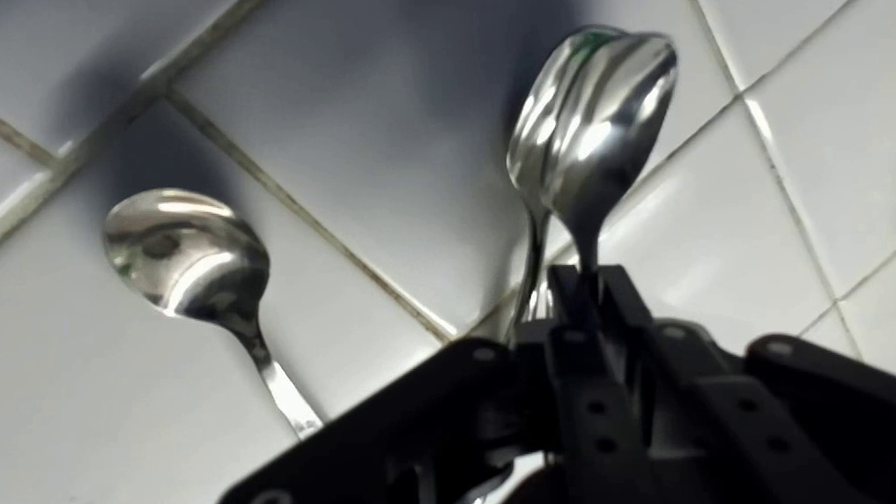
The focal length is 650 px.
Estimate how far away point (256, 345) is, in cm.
16.6
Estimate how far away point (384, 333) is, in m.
0.183
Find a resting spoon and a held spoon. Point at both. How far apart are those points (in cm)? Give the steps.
Resting spoon: at (533, 126), depth ≈ 15.1 cm
Held spoon: at (611, 126), depth ≈ 14.8 cm
Gap in the image plane ≈ 1.8 cm
Depth gap = 15.1 − 14.8 = 0.3 cm
Distance = √(gap in the image plane² + depth gap²) = √(1.8² + 0.3²) = 1.8 cm
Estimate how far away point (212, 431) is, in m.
0.177
